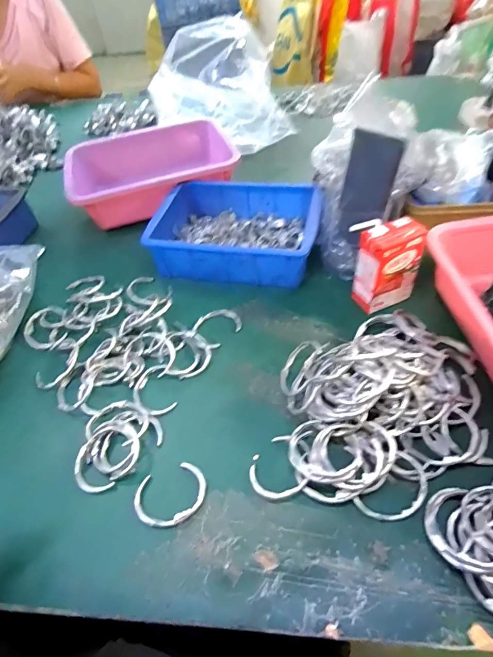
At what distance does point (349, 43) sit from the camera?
206.0cm

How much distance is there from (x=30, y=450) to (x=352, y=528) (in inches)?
13.59

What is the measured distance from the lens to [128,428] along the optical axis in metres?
0.409

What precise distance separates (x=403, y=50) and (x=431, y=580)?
2.841 m

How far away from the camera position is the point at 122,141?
75.8 cm

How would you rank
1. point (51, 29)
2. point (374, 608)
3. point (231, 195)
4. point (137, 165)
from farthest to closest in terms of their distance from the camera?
1. point (51, 29)
2. point (137, 165)
3. point (231, 195)
4. point (374, 608)

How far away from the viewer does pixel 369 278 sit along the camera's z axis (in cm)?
46.8

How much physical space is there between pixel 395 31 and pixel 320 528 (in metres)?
2.806

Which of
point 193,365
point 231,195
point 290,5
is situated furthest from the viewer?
point 290,5

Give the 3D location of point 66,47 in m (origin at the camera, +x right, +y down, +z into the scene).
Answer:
(-0.549, -0.858, 1.152)

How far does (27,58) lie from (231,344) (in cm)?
118.9

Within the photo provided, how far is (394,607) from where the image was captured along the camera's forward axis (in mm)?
303

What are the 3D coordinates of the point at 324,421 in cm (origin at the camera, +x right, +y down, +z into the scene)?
(8.1, 9.6, 39.0)

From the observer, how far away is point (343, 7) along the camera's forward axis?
2.125 meters

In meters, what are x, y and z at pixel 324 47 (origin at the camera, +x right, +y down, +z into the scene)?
(0.472, -1.711, 2.293)

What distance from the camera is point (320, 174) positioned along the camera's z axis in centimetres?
59.9

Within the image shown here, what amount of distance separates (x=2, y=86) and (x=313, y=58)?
6.491 feet

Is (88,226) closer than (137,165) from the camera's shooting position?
Yes

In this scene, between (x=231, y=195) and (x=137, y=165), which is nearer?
(x=231, y=195)

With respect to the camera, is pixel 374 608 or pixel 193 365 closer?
pixel 374 608

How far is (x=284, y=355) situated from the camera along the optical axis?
18.52 inches

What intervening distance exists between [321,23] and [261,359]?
2.561 m

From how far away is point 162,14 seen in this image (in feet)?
7.425
